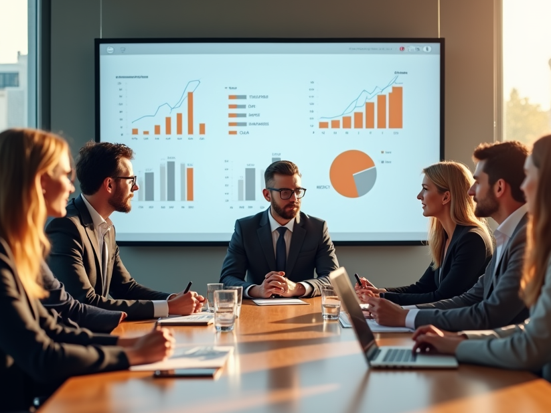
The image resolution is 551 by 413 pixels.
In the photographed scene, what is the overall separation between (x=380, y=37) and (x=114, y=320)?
128 inches

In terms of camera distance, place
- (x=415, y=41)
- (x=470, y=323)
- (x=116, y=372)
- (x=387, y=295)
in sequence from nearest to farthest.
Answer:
(x=116, y=372) → (x=470, y=323) → (x=387, y=295) → (x=415, y=41)

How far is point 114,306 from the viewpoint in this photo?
113 inches

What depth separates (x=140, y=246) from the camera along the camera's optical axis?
16.5 feet

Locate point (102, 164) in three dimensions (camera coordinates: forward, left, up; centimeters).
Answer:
(340, 87, 21)

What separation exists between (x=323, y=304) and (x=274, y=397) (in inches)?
49.7

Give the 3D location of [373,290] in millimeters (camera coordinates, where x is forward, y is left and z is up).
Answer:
(3356, -490, -423)

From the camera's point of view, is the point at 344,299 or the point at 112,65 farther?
the point at 112,65

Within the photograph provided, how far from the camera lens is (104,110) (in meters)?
4.99

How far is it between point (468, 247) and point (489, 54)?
7.50ft

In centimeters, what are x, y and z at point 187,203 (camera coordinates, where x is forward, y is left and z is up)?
(502, 66, 2)

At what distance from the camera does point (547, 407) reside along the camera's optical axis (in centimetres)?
143

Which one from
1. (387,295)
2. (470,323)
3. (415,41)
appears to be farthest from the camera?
(415,41)

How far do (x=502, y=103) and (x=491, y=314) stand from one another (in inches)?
121

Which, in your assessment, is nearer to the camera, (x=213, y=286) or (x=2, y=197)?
(x=2, y=197)

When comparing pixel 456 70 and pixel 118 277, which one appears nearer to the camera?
pixel 118 277

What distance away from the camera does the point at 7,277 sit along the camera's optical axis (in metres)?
1.74

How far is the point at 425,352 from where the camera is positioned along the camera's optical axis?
203 centimetres

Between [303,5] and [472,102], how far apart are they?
57.5 inches

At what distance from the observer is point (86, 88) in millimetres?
5035

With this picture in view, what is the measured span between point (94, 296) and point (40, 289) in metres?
0.97

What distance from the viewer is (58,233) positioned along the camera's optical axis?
2.99 metres

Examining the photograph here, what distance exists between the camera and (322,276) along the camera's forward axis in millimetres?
3942
